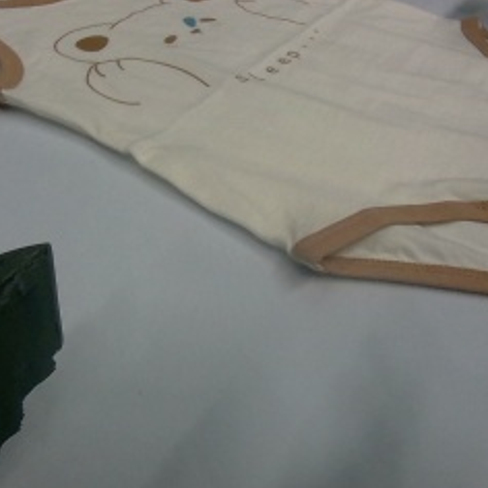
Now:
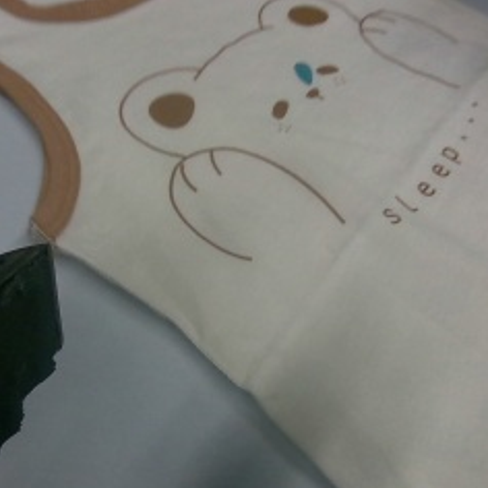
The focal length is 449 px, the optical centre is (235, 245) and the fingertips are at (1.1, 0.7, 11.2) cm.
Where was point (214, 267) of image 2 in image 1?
[113, 108]
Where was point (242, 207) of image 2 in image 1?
[137, 82]
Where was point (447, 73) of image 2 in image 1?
[297, 17]
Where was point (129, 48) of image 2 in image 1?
[64, 17]
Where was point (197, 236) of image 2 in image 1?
[102, 96]
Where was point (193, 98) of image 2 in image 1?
[108, 37]
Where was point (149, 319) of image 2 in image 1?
[63, 131]
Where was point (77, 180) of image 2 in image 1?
[21, 74]
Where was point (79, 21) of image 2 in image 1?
[29, 6]
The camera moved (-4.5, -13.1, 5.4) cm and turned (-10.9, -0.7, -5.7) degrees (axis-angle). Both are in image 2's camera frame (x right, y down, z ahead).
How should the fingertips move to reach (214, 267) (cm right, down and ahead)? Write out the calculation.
Match in image 1: (113, 108)
Lens distortion: small
With the camera's turn undone = (113, 108) rotated by (10.9, 0.7, 5.7) degrees = (129, -4)
Shift in y = -4 - 267 = -271 px
Pixels from centre = -4 - 245 = -249 px
Depth = (focal length * move down - pixels from centre * move ahead) / shift = (449 * (-13.1) - (-249) * 5.4) / (-271) = (-5881.9 - (-1344.6)) / (-271) = -4537.3 / (-271) = 16.7 cm
Right of the camera = (x - centre x) * depth / focal length = (214 - 235) * 16.7 / 449 = -0.8 cm
Down from the camera = (y - centre y) * depth / focal length = (267 - 245) * 16.7 / 449 = 0.8 cm
From the fingertips = (right, down, depth) - fingertips = (-0.8, 0.8, 16.7) - (1.1, 0.7, 11.2) = (-1.9, 0.1, 5.5) cm
Between the fingers? no
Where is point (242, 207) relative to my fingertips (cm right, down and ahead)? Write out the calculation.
Match in image 1: (137, 82)
Lens distortion: small
With the camera's turn undone = (137, 82) rotated by (10.9, 0.7, 5.7) degrees = (156, -32)
Shift in y = -32 - 207 = -239 px
Pixels from centre = -32 - 245 = -277 px
Depth = (focal length * move down - pixels from centre * move ahead) / shift = (449 * (-13.1) - (-277) * 5.4) / (-239) = (-5881.9 - (-1495.8)) / (-239) = -4386.1 / (-239) = 18.4 cm
Right of the camera = (x - centre x) * depth / focal length = (242 - 235) * 18.4 / 449 = 0.3 cm
Down from the camera = (y - centre y) * depth / focal length = (207 - 245) * 18.4 / 449 = -1.6 cm
From the fingertips = (right, down, depth) - fingertips = (0.3, -1.6, 18.4) - (1.1, 0.7, 11.2) = (-0.8, -2.3, 7.2) cm
Between the fingers? no
